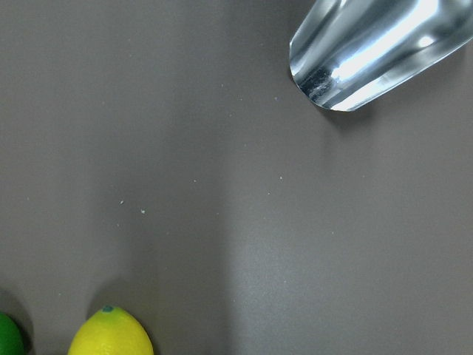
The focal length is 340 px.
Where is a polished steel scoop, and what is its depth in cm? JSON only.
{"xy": [357, 48], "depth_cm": 24.7}
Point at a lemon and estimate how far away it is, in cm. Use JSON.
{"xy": [111, 332], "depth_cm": 25.8}
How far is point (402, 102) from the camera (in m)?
0.268
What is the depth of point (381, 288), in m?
0.287
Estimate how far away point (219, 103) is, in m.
0.278
